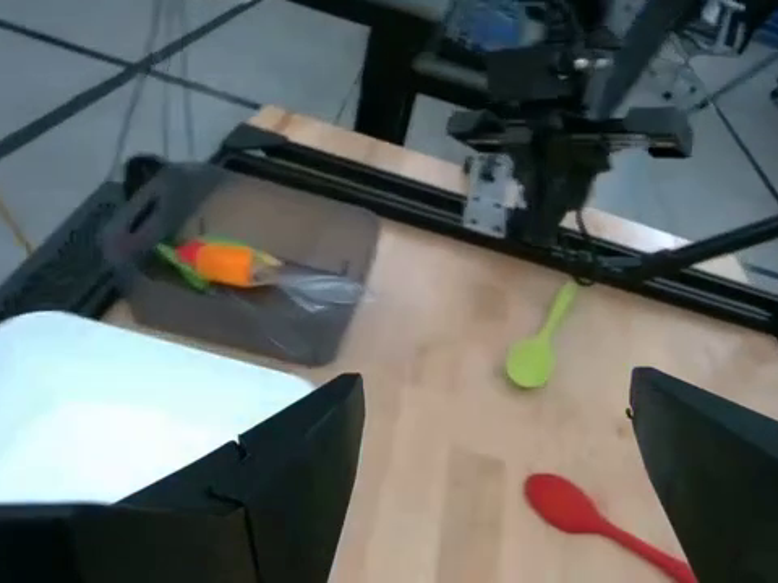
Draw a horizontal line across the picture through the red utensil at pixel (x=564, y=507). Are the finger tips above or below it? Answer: The finger tips appear above the red utensil at pixel (x=564, y=507) in the picture.
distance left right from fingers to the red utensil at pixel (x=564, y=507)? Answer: 8.3 centimetres to the right, more or less.
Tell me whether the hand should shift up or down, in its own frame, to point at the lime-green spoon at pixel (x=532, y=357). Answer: Shift down.
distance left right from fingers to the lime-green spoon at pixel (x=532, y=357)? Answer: 7.3 centimetres to the right, more or less.
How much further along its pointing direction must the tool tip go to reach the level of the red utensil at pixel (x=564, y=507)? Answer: About 23.4 centimetres.
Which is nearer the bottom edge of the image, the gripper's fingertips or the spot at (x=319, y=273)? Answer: The gripper's fingertips are closer to the bottom edge than the spot at (x=319, y=273).
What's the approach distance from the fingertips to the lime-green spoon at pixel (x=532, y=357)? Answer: Approx. 36.2 centimetres.
